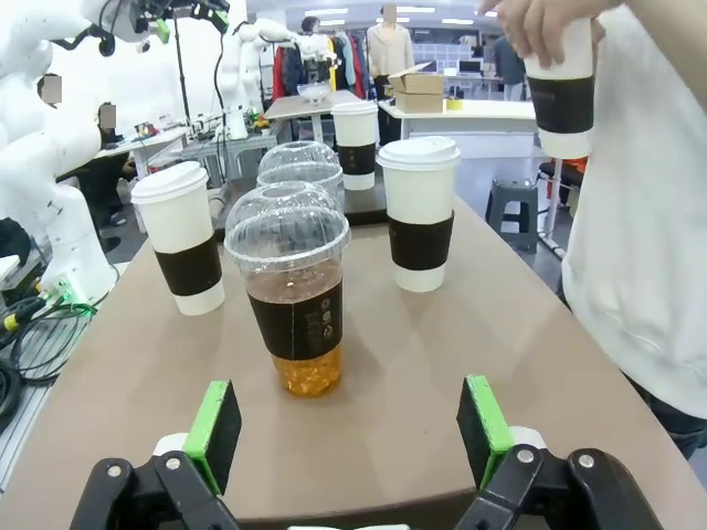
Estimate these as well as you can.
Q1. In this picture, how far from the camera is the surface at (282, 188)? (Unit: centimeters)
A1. 28

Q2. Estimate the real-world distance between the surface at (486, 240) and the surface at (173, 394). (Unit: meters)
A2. 0.46

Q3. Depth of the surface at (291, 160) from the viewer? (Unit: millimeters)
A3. 389

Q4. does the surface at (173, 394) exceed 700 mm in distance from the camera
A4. No

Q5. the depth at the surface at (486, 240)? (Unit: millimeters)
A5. 570

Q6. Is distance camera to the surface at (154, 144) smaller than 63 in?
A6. No

